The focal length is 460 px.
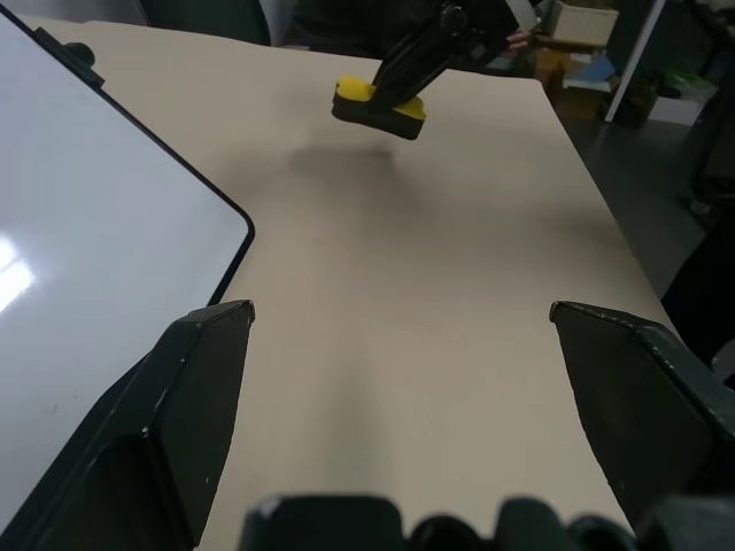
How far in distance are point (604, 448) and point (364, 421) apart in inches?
5.01

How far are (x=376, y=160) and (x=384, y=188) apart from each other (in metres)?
0.044

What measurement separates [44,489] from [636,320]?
0.091 metres

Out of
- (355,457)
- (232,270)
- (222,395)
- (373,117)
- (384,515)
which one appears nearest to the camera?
(384,515)

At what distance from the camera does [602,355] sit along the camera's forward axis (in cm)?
8.3

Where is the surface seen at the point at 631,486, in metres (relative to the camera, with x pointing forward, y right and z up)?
(0.073, 0.043, -0.034)

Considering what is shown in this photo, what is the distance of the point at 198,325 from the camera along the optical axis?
0.251ft

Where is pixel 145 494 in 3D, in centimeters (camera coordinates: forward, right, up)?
(6.1, -3.0, -2.9)

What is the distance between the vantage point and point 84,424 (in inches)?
2.35

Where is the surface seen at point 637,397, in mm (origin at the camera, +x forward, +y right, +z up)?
(72, 43, -19)

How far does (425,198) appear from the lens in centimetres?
34.8

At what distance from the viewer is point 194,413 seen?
6.8 centimetres

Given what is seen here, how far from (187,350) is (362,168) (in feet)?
1.047

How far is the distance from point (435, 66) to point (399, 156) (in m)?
0.090

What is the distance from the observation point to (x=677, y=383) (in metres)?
0.064

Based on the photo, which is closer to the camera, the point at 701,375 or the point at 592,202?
the point at 701,375

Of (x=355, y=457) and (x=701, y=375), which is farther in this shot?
(x=355, y=457)

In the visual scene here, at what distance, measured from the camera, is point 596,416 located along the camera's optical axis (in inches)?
3.32

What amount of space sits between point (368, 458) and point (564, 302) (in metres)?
0.114

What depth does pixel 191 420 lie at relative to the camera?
0.067m

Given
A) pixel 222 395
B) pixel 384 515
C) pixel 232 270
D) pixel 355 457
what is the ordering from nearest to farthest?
pixel 384 515 → pixel 222 395 → pixel 355 457 → pixel 232 270

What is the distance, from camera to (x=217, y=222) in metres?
0.274

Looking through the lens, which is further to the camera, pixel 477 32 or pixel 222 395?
pixel 477 32
